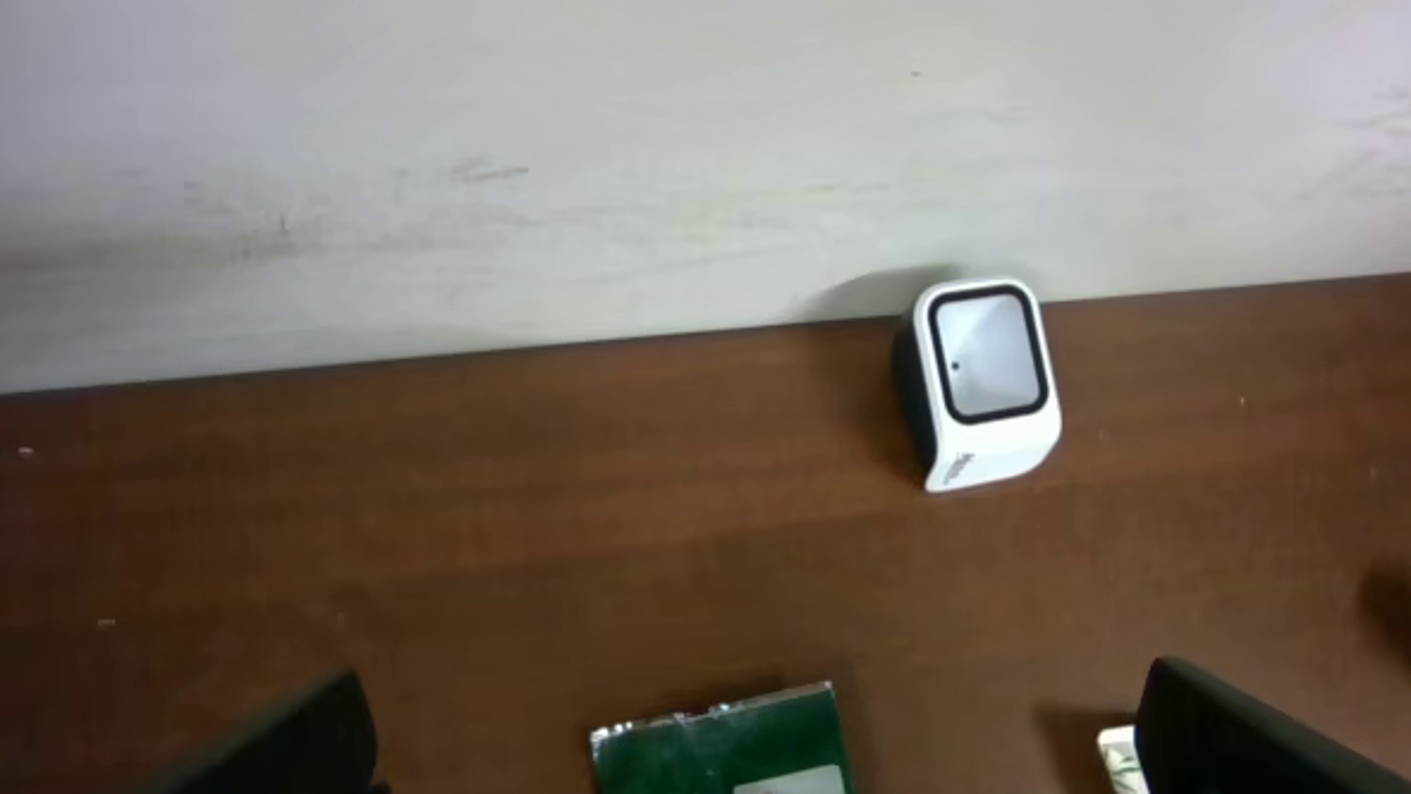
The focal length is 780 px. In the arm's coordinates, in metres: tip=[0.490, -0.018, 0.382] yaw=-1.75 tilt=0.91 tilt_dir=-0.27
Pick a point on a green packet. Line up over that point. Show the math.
Green packet: at (723, 780)
Spot straight below the gripper: (677, 783)
Gap right in the picture ≈ 0.025 m
Gap up in the picture ≈ 0.002 m
Picture right, in the arm's axes = (cos(yaw), sin(yaw)) = (cos(-1.75), sin(-1.75)) = (-0.178, -0.984)
Picture up, in the arm's axes = (-sin(yaw), cos(yaw)) = (0.984, -0.178)
Move = gap right · picture right + gap up · picture up = 0.025 · (-0.178, -0.984) + 0.002 · (0.984, -0.178) = (-0.002, -0.025) m
New position = tip + move = (0.490, -0.018) + (-0.002, -0.025) = (0.488, -0.043) m
Distance to move = √((-0.002)² + (-0.025)²) = 0.025 m
Lined up to begin with (within 0.02 m)? 0.025 ≥ 0.02, so no
